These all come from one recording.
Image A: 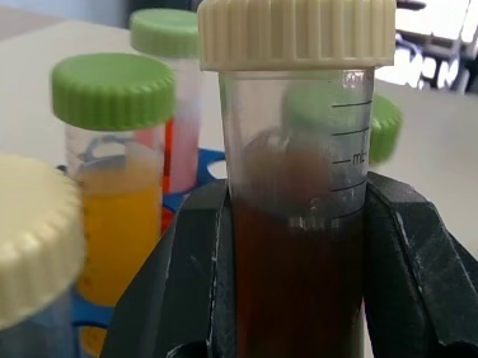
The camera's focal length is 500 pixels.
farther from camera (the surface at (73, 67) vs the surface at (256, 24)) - The surface at (73, 67).
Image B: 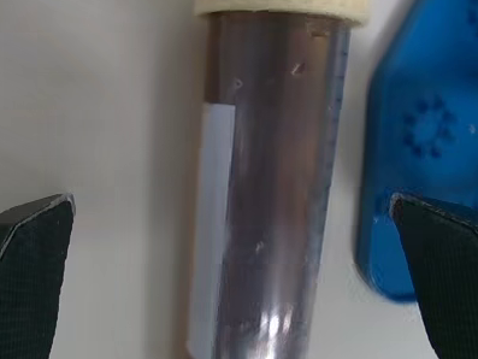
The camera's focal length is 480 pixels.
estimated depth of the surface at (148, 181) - 0.112m.
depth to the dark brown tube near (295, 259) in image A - 0.080m.
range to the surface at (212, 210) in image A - 0.080m.
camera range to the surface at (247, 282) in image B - 0.105m.
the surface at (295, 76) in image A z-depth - 0.072m.
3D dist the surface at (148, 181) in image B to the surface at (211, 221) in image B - 0.019m.
